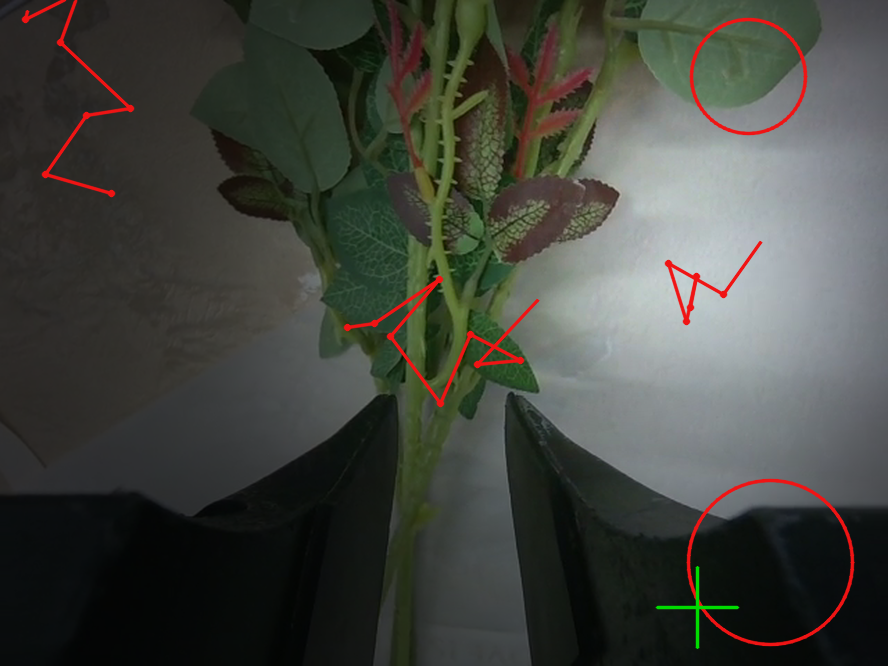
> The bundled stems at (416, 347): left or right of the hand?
left
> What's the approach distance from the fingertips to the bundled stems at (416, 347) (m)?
0.024
